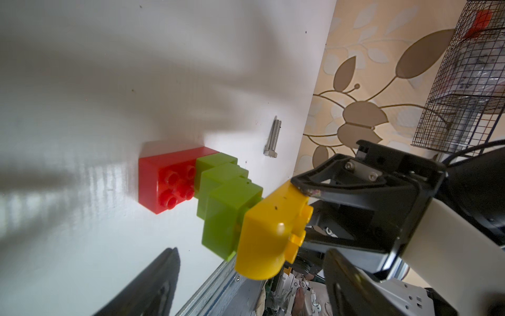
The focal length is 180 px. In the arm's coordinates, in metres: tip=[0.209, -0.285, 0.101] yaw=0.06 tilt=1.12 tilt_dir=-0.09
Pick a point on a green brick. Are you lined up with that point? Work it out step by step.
Green brick: pixel (237, 195)
Where the gripper would land if it went straight down: (164, 212)
Gap right in the image ≈ 0.014 m
Gap up in the image ≈ 0.024 m
Image right, in the arm's axes = (cos(yaw), sin(yaw)) = (cos(0.06), sin(0.06)) = (0.998, 0.060)
Image up, in the arm's axes = (-sin(yaw), cos(yaw)) = (-0.060, 0.998)
Move = gap right * image right + gap up * image up = 0.014 * (0.998, 0.060) + 0.024 * (-0.060, 0.998) = (0.013, 0.025) m
Target = tip + move = (0.209, -0.285) + (0.013, 0.025) = (0.222, -0.260) m
Length of the move = sqrt(0.013^2 + 0.025^2) = 0.028 m
Lined up (within 0.02 m)? 0.028 >= 0.02, so no
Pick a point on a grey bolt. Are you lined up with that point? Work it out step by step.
Grey bolt: pixel (269, 152)
Where the gripper would land if it went straight down: (164, 212)
Gap right in the image ≈ 0.199 m
Gap up in the image ≈ -0.069 m (measured in the arm's xy plane; from this camera angle, the point appears above the landing spot)
Image right, in the arm's axes = (cos(yaw), sin(yaw)) = (cos(0.06), sin(0.06)) = (0.998, 0.060)
Image up, in the arm's axes = (-sin(yaw), cos(yaw)) = (-0.060, 0.998)
Move = gap right * image right + gap up * image up = 0.199 * (0.998, 0.060) + (-0.069) * (-0.060, 0.998) = (0.203, -0.057) m
Target = tip + move = (0.209, -0.285) + (0.203, -0.057) = (0.412, -0.342) m
Length of the move = sqrt(0.203^2 + (-0.057)^2) = 0.211 m
Lined up (within 0.02 m)? 0.211 >= 0.02, so no
